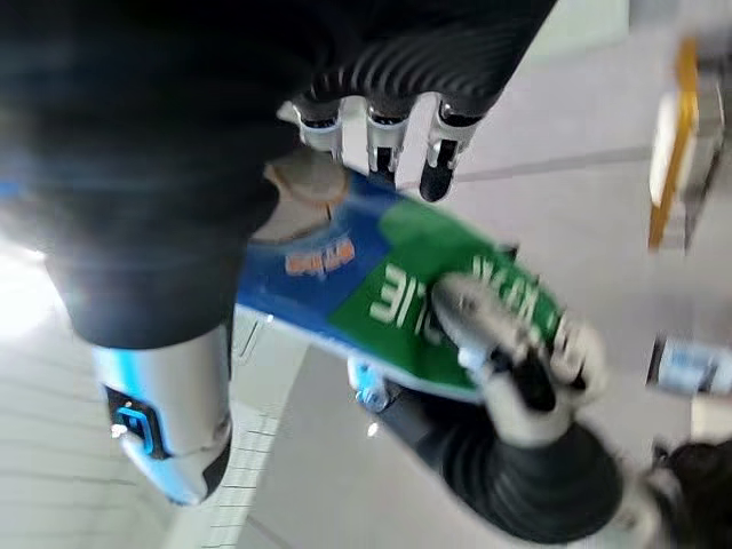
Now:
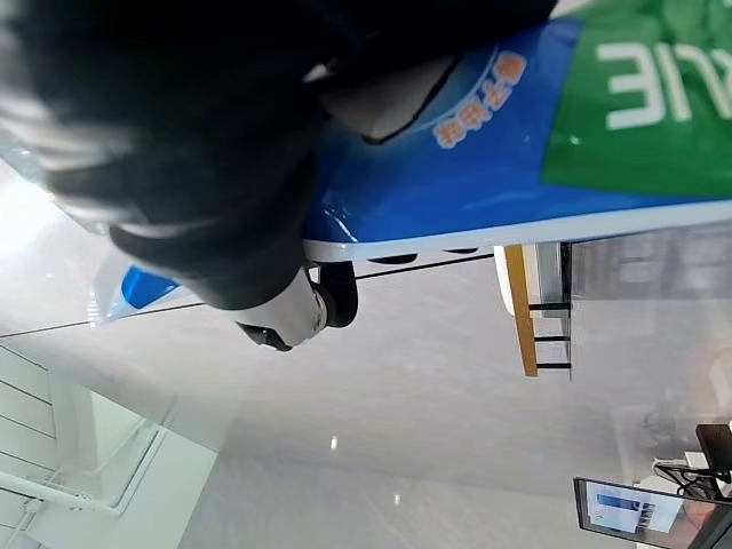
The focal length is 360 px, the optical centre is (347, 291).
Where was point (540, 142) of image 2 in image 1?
moved
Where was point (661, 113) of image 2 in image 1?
moved
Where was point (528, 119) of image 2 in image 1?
moved
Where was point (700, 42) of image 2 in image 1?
moved
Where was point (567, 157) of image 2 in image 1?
moved
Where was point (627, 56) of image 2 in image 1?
moved
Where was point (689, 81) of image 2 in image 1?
moved
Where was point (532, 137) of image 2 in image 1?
moved
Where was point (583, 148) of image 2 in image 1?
moved
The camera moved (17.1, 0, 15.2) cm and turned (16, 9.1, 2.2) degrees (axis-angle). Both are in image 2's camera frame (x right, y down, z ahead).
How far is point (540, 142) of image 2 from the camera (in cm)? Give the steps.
Match in image 1: it moved, so can't triangulate
Depth ≈ 7.8 cm
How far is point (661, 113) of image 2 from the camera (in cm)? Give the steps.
Match in image 1: it moved, so can't triangulate
Depth ≈ 7.0 cm
